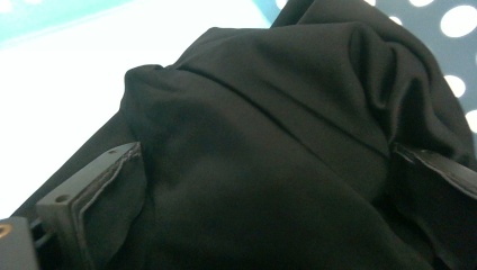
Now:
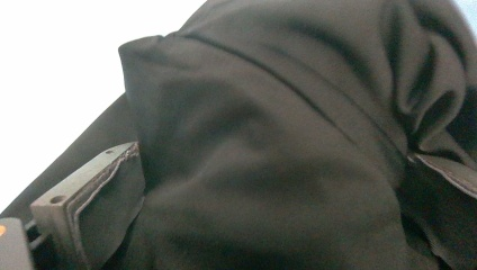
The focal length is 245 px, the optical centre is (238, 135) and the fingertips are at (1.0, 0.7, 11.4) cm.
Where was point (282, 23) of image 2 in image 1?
[257, 54]
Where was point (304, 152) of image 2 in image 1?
[275, 168]
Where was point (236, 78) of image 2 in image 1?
[216, 100]
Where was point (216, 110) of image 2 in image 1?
[201, 124]
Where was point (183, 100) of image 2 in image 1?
[175, 116]
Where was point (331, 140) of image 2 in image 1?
[296, 155]
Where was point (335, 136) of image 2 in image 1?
[300, 152]
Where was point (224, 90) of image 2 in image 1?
[207, 109]
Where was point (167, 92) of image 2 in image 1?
[160, 109]
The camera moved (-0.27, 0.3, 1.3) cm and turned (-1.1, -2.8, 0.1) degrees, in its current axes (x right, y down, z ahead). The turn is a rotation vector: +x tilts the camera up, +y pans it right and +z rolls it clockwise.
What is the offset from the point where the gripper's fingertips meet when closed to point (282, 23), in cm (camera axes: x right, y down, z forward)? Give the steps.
Match in image 1: (257, 54)
Lens distortion: too large to triangulate
Depth by eye ≈ 12.2 cm
Right of the camera = (x − centre x) × depth / focal length = (282 − 238) × 12.2 / 245 = 2.2 cm
Down from the camera = (y − centre y) × depth / focal length = (23 − 135) × 12.2 / 245 = -5.6 cm
From the fingertips = (right, down, depth) − fingertips = (2.2, -5.6, 12.2) − (1.0, 0.7, 11.4) = (1.2, -6.3, 0.8) cm
Between the fingers? no
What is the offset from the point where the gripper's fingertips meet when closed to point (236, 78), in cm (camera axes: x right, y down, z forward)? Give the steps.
Match in image 1: (216, 100)
Lens distortion: small, but the shift is too small to rely on once the turn is undone
Depth by eye ≈ 10.8 cm
Right of the camera = (x − centre x) × depth / focal length = (236 − 238) × 10.8 / 245 = -0.1 cm
Down from the camera = (y − centre y) × depth / focal length = (78 − 135) × 10.8 / 245 = -2.5 cm
From the fingertips = (right, down, depth) − fingertips = (-0.1, -2.5, 10.8) − (1.0, 0.7, 11.4) = (-1.1, -3.2, -0.6) cm
Between the fingers? no
